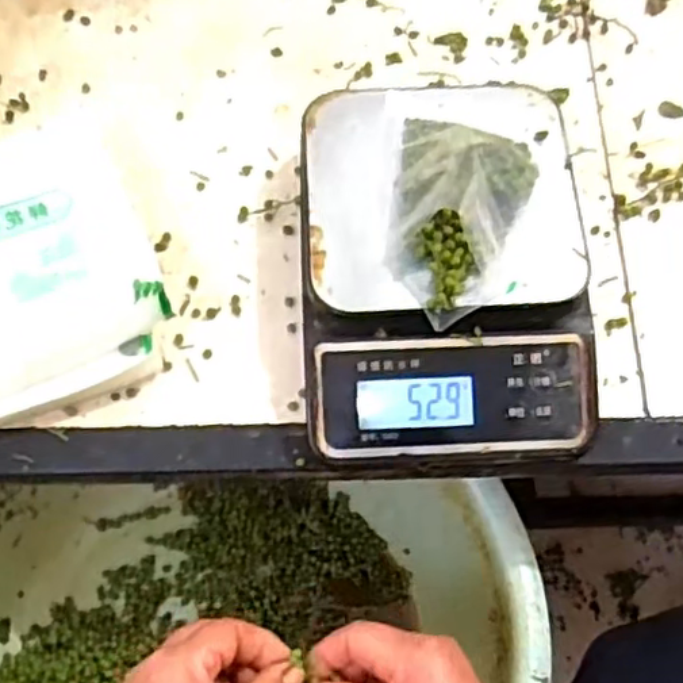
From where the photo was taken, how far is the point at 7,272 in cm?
45.3

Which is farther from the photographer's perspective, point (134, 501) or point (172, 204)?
point (134, 501)

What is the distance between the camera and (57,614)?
21.93 inches

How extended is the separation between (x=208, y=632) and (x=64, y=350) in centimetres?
16.4

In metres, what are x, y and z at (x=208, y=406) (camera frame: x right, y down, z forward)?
(-0.072, 0.036, 0.453)

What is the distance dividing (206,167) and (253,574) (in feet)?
0.945

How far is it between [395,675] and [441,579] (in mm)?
185

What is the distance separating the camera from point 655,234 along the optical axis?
1.629 feet

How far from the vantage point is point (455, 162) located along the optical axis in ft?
1.376

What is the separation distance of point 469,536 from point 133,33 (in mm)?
403

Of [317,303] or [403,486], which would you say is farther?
[403,486]

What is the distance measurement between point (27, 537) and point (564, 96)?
465 millimetres

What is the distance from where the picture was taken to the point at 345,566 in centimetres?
59.9

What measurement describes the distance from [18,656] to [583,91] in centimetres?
52.9

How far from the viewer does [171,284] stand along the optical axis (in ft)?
1.593

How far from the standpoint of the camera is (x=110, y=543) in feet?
1.949

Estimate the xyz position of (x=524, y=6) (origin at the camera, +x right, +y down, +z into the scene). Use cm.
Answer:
(12.7, -23.0, 59.0)

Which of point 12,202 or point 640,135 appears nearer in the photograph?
point 12,202

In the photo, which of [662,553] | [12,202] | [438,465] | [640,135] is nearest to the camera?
[438,465]

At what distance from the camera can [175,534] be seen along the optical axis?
23.82 inches

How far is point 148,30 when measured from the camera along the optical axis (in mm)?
583

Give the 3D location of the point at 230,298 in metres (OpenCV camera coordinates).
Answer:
(-0.063, -0.024, 0.482)

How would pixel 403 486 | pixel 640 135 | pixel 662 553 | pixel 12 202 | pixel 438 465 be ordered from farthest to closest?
pixel 662 553, pixel 403 486, pixel 640 135, pixel 12 202, pixel 438 465
